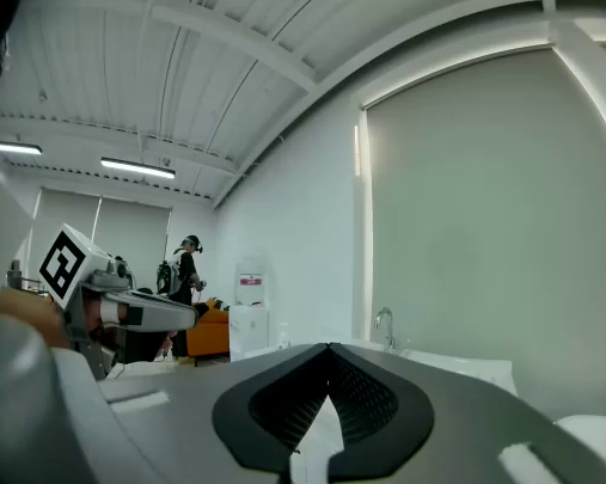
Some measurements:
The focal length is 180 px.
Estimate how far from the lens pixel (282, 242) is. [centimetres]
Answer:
156.8
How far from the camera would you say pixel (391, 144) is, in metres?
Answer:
1.044
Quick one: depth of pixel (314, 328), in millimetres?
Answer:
1103
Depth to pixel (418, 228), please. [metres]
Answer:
0.837
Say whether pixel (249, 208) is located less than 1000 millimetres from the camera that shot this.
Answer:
no
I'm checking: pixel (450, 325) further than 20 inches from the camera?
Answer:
yes
